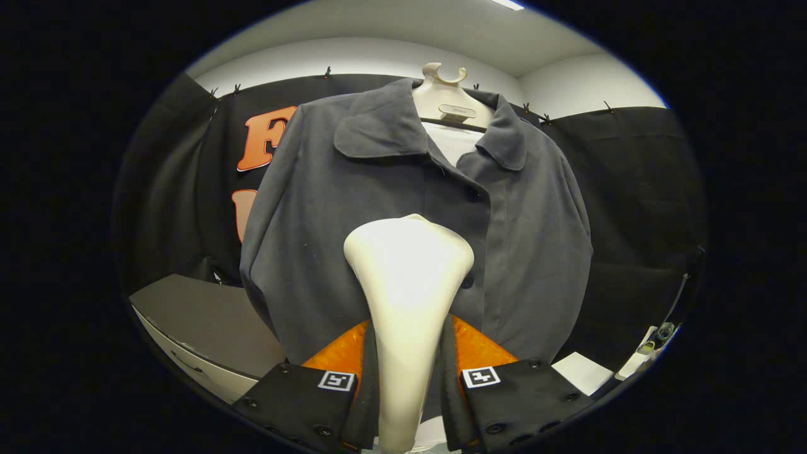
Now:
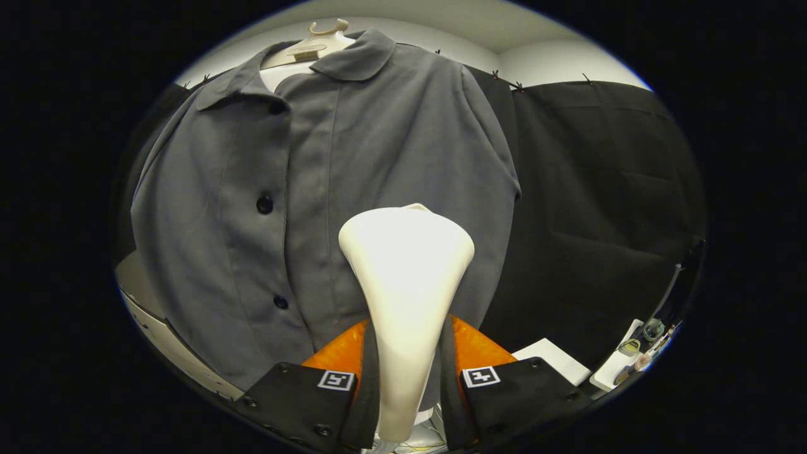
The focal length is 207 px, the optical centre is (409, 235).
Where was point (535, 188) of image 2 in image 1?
hidden
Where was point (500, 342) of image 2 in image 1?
hidden
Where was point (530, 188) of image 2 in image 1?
hidden
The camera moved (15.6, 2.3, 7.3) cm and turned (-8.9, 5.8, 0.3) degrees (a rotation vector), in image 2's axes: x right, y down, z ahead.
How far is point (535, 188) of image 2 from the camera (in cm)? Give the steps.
Same point in image 1: hidden, so can't triangulate
Depth ~ 92.0 cm
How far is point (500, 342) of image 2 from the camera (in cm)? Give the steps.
Same point in image 1: hidden, so can't triangulate
Depth ~ 104.1 cm
